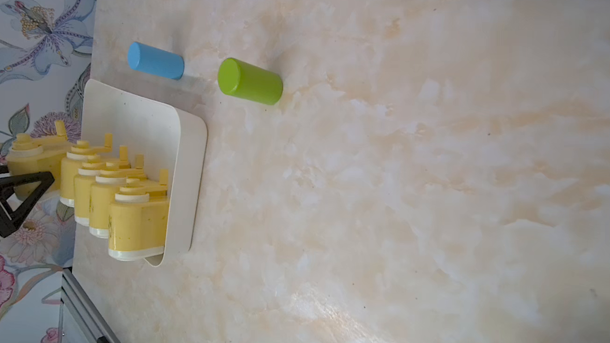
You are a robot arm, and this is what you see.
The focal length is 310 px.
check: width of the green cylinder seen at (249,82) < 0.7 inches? No
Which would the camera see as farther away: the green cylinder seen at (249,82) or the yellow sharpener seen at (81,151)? The yellow sharpener
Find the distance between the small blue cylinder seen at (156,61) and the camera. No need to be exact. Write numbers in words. Fifteen inches
